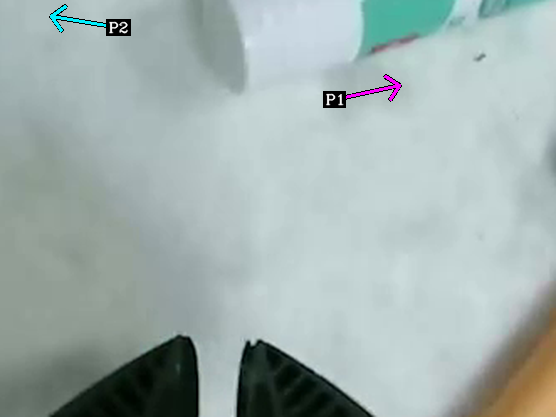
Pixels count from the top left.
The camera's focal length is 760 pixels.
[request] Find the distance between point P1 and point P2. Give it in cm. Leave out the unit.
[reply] 7.7
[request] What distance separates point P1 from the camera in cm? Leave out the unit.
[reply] 17.8
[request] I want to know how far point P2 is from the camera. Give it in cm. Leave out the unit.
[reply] 15.6
